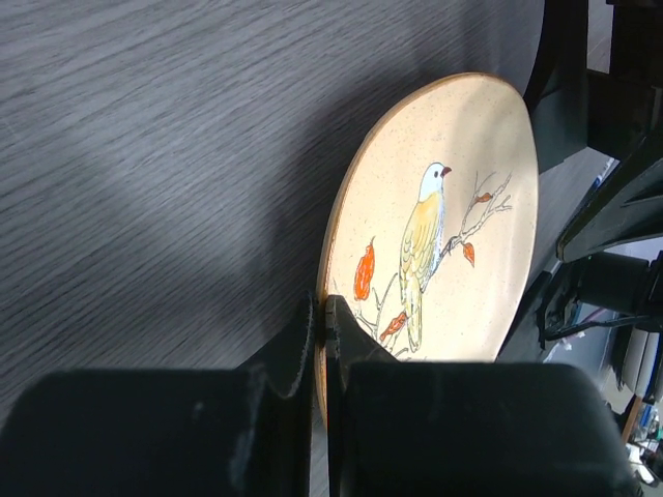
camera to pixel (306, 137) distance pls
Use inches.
6.0
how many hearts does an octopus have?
an octopus has three hearts.
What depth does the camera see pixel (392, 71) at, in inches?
7.1
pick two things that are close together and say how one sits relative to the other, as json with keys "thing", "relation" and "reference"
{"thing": "gripper fingers", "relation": "next to", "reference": "plate"}
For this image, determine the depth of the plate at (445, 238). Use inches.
8.8
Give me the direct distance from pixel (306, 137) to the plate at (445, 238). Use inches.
4.2
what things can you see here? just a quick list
a bird-patterned plate, a grey wood-grain surface, black gripper fingers, background clutter
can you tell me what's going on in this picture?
a black gripper is at the edge of a cream plate painted with a yellow bird on a branch, over a grey wood-grain surface.
